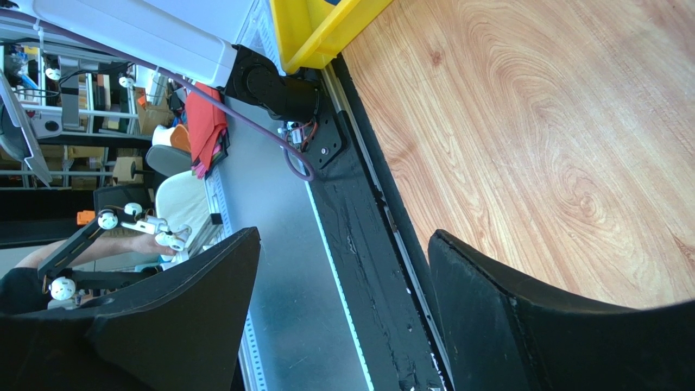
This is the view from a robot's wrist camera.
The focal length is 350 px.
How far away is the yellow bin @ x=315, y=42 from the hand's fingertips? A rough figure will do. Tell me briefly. approx 35 centimetres
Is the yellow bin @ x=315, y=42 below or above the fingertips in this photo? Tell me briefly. In the photo, the yellow bin @ x=315, y=42 is above the fingertips.
